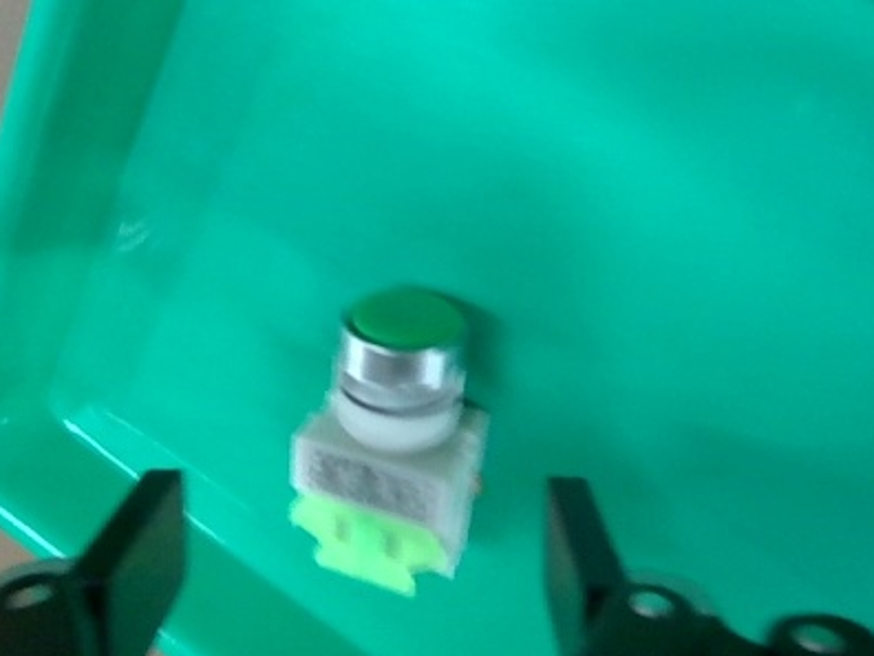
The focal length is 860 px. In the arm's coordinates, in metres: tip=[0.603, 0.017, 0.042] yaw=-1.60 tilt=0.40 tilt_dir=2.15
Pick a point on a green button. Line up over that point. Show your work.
Green button: at (391, 442)
Where the gripper would land: (402, 481)
Offset right in the picture ~ -0.003 m
Offset up in the picture ~ 0.008 m
Picture right, in the arm's axes = (cos(yaw), sin(yaw)) = (cos(-1.60), sin(-1.60)) = (-0.029, -1.000)
Picture up, in the arm's axes = (-sin(yaw), cos(yaw)) = (1.000, -0.029)
Move = offset right * picture right + offset up * picture up = -0.003 * (-0.029, -1.000) + 0.008 * (1.000, -0.029) = (0.008, 0.003) m
Target = tip + move = (0.603, 0.017) + (0.008, 0.003) = (0.611, 0.020) m
Distance to move = sqrt(0.008**2 + 0.003**2) = 0.009 m
Lined up before the move (within 0.02 m)? 0.009 < 0.02, so yes
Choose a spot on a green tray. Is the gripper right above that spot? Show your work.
Green tray: at (698, 122)
Where the gripper would land: (402, 481)
Offset right in the picture ~ 0.054 m
Offset up in the picture ~ 0.077 m
Picture right, in the arm's axes = (cos(yaw), sin(yaw)) = (cos(-1.60), sin(-1.60)) = (-0.029, -1.000)
Picture up, in the arm's axes = (-sin(yaw), cos(yaw)) = (1.000, -0.029)
Move = offset right * picture right + offset up * picture up = 0.054 * (-0.029, -1.000) + 0.077 * (1.000, -0.029) = (0.075, -0.056) m
Target = tip + move = (0.603, 0.017) + (0.075, -0.056) = (0.678, -0.039) m
Distance to move = sqrt(0.075**2 + (-0.056)**2) = 0.094 m
Lined up (within 0.02 m)? 0.094 >= 0.02, so no
